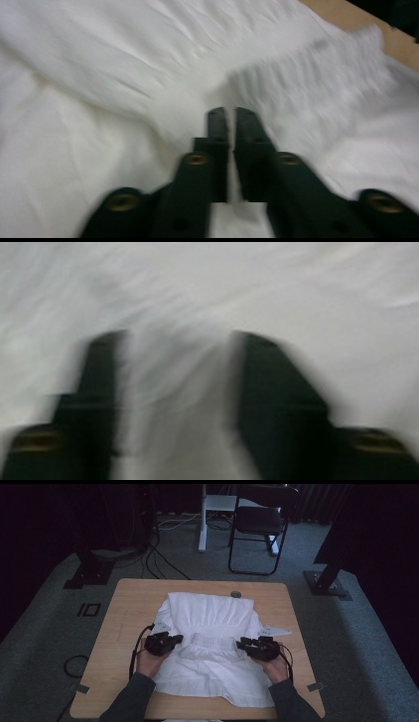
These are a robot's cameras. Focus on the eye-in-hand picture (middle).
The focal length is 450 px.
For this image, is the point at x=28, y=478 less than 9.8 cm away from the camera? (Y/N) Y.
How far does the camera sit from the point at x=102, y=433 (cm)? Close to 7.7 cm.
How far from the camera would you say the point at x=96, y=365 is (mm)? 90 mm, roughly.
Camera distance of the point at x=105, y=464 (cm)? Approximately 7.8 cm.
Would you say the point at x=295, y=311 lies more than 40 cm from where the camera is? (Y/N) N.
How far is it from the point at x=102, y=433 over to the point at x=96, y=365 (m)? I get 0.018 m.
